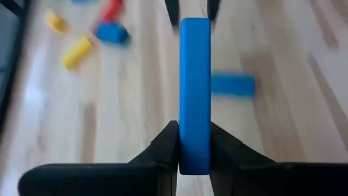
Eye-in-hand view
[request] Tell me the width of the blue bar seen at [194, 92] in the real world. Answer in inches.
[reply] 0.6 inches
[request] What's the real length of the blue bar seen at [194, 92], longest dimension (inches)?
[reply] 2.9 inches
[request] Camera distance of the blue bar seen at [194, 92] (inches)?
[reply] 3.3 inches
